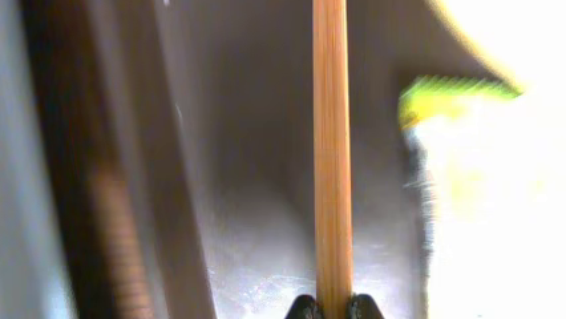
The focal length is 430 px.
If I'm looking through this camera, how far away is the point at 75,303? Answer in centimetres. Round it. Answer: 15 centimetres
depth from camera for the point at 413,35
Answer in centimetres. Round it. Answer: 15 centimetres
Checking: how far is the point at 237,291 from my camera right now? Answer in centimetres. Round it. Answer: 15 centimetres
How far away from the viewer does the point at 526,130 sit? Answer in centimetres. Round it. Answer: 14 centimetres
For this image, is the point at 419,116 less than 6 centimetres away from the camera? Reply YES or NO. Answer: NO
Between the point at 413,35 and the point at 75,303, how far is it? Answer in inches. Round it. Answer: 6 inches
